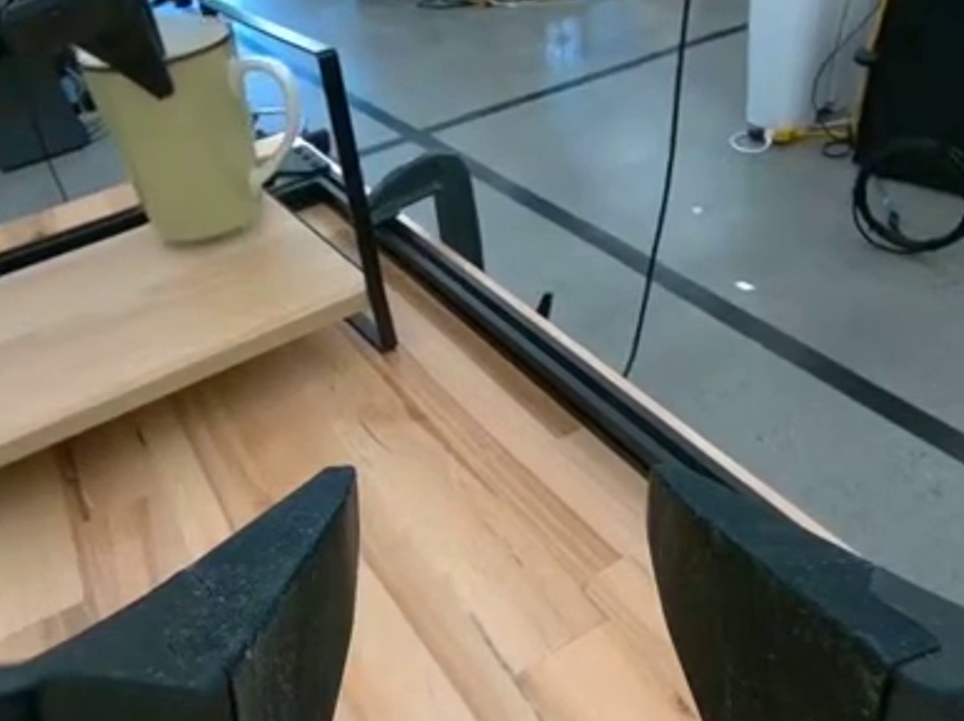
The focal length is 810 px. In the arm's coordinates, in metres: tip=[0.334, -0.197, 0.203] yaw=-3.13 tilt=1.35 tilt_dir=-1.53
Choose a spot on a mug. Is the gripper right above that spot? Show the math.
Mug: pixel (201, 173)
Where the gripper would land: below the image
Offset right in the image ≈ -0.168 m
Offset up in the image ≈ 0.397 m
Image right, in the arm's axes = (cos(yaw), sin(yaw)) = (cos(-3.13), sin(-3.13)) = (-1.000, -0.012)
Image up, in the arm's axes = (-sin(yaw), cos(yaw)) = (0.012, -1.000)
Move = offset right × image right + offset up × image up = -0.168 × (-1.000, -0.012) + 0.397 × (0.012, -1.000) = (0.173, -0.395) m
Goal = tip + move = (0.334, -0.197) + (0.173, -0.395) = (0.507, -0.592) m
Length of the move = √(0.173² + (-0.395)²) = 0.431 m
Lined up (within 0.02 m)? 0.431 ≥ 0.02, so no
